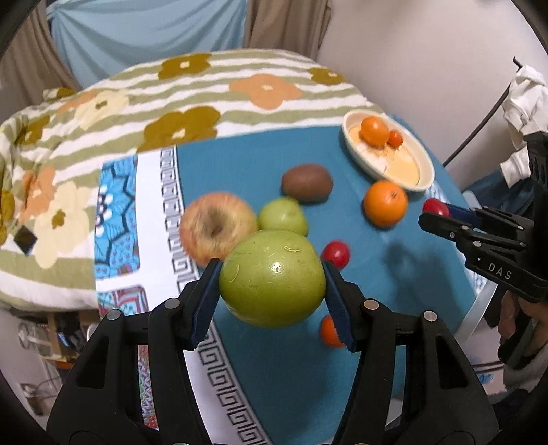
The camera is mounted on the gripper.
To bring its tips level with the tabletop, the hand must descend 8.6 cm.
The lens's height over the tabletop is 21.4 cm.
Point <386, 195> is 4.7 cm above the tabletop.
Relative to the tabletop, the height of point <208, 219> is 6.0 cm.
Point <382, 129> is 4.8 cm above the tabletop.
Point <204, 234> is 5.7 cm above the tabletop.
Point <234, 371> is 0.0 cm above the tabletop.
